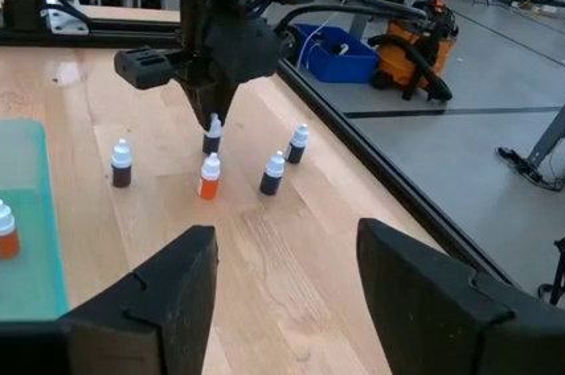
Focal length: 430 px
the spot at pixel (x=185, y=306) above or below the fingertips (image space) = below
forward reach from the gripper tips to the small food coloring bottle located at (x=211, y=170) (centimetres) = 27.7
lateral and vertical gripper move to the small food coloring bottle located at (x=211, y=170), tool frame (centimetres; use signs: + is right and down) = (-4.5, 9.3)
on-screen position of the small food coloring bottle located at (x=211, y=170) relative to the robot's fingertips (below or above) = above
